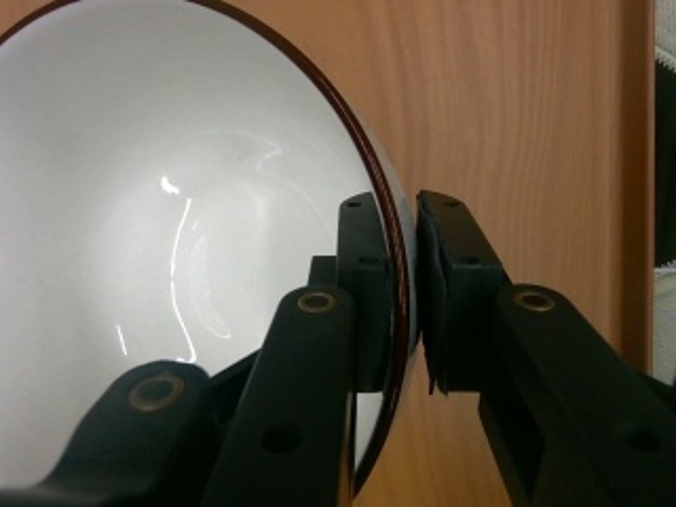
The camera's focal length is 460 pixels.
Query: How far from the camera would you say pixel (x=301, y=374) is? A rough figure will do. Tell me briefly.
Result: Measured from the camera, pixel (x=301, y=374) is 0.06m away.
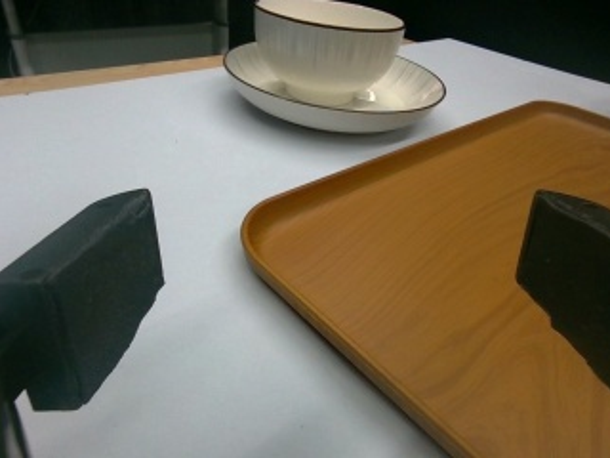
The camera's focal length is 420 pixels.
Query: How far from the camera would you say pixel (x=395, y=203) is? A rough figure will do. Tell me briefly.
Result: Measured from the camera, pixel (x=395, y=203) is 0.24m away.
